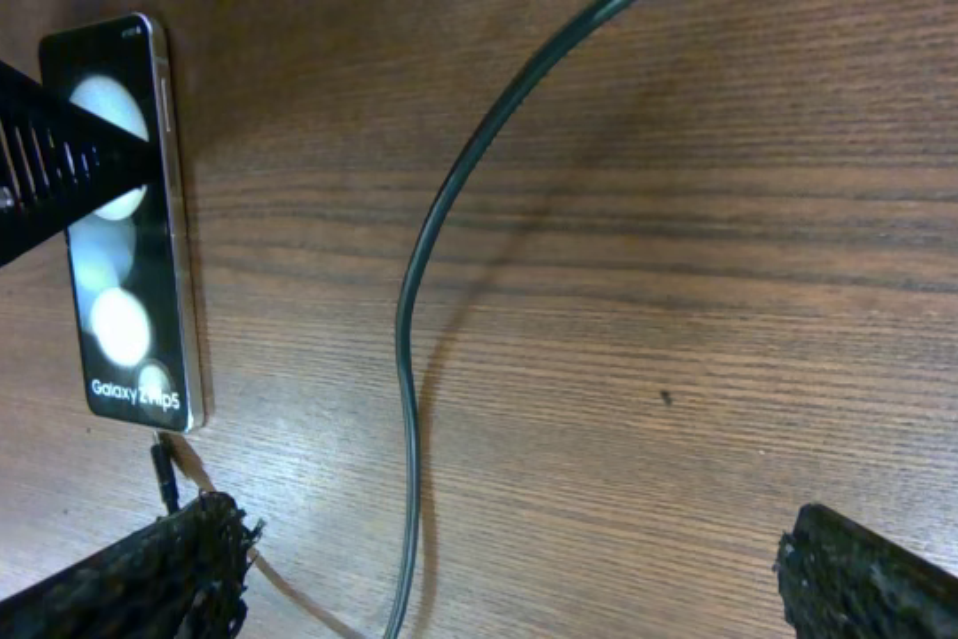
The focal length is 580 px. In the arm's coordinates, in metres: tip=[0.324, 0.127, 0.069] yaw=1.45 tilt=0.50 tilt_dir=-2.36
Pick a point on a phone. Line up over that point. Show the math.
Phone: at (105, 61)
Spot straight below the gripper: (628, 407)
Gap right in the picture ~ -0.207 m
Gap up in the picture ~ 0.118 m
Picture right, in the arm's axes = (cos(yaw), sin(yaw)) = (cos(1.45), sin(1.45)) = (0.121, 0.993)
Picture up, in the arm's axes = (-sin(yaw), cos(yaw)) = (-0.993, 0.121)
Move = gap right * picture right + gap up * picture up = -0.207 * (0.121, 0.993) + 0.118 * (-0.993, 0.121) = (-0.142, -0.191) m
Goal = tip + move = (0.324, 0.127) + (-0.142, -0.191) = (0.182, -0.064) m
Length of the move = sqrt((-0.142)**2 + (-0.191)**2) = 0.238 m
Lined up before moving (within 0.02 m)? 0.238 >= 0.02, so no
